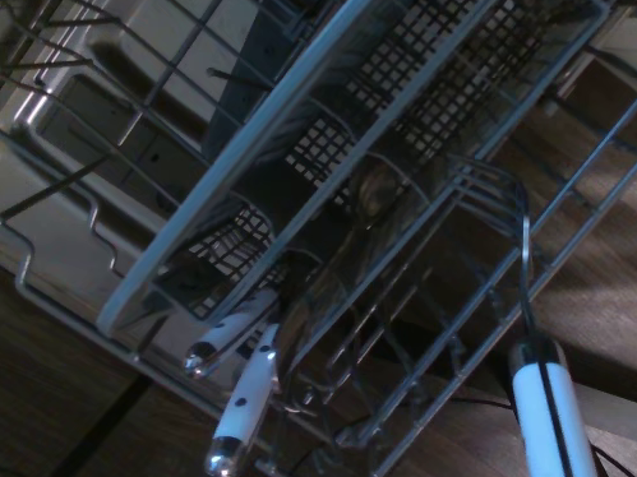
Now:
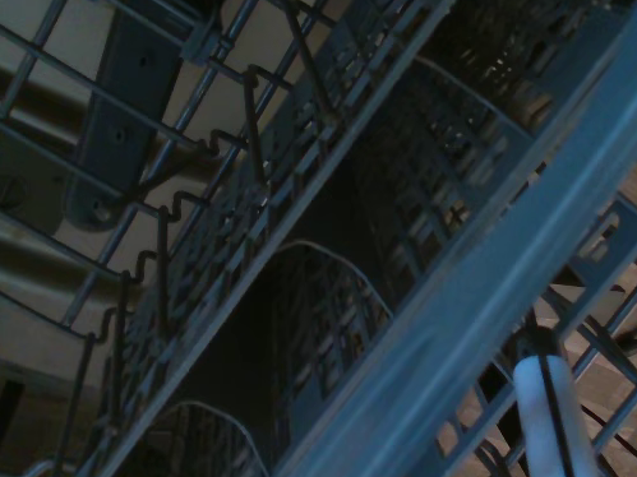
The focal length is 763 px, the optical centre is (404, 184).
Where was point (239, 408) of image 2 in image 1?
[266, 213]
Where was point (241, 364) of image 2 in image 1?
[277, 204]
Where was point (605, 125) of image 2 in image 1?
out of view
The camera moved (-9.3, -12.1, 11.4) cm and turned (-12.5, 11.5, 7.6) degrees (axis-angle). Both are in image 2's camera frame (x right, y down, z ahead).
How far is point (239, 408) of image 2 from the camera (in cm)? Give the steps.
Same point in image 1: (266, 213)
Lens distortion: small
Corrected for the turn = (266, 213) rotated by (12.5, -11.5, -7.6) degrees = (90, 72)
Disparity in y = 72 - 408 = -336 px
Pixels from centre = 72 - 184 = -112 px
Depth = (focal length · move down - pixels from centre · move ahead) / disparity = (763 · (-12.1) - (-112) · 11.4) / (-336) = (-9232.3 - (-1276.8)) / (-336) = -7955.5 / (-336) = 23.7 cm
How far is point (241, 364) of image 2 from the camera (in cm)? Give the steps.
Same point in image 1: (277, 204)
Lens distortion: small
Corrected for the turn = (277, 204) rotated by (12.5, -11.5, -7.6) degrees = (101, 61)
Disparity in y = 61 - 364 = -303 px
Pixels from centre = 61 - 184 = -123 px
Depth = (focal length · move down - pixels from centre · move ahead) / disparity = (763 · (-12.1) - (-123) · 11.4) / (-303) = (-9232.3 - (-1402.2)) / (-303) = -7830.1 / (-303) = 25.8 cm
